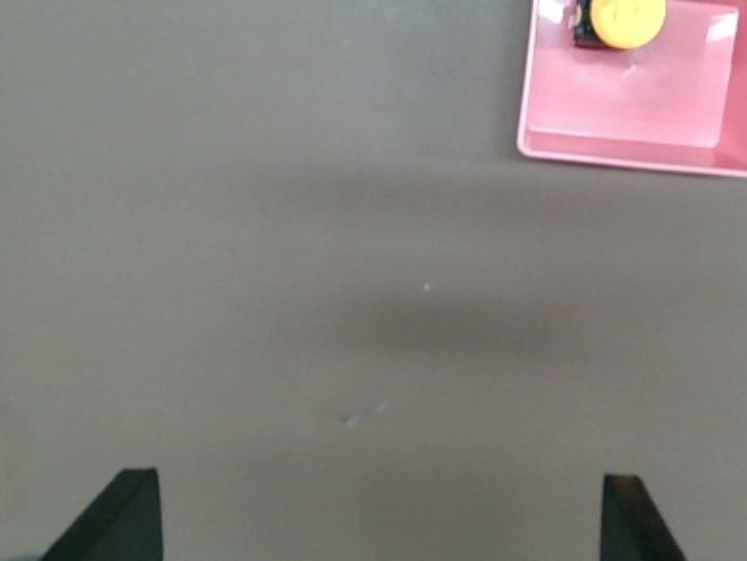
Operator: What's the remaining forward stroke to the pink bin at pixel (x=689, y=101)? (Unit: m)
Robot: 0.326 meters
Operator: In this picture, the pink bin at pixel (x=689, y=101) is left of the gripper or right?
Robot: Right
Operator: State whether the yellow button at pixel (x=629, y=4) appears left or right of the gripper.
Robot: Right
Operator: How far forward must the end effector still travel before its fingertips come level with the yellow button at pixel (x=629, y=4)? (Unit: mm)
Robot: 243 millimeters
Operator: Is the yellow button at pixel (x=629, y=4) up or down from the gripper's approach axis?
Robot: Up
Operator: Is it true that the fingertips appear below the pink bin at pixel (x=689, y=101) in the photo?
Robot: Yes
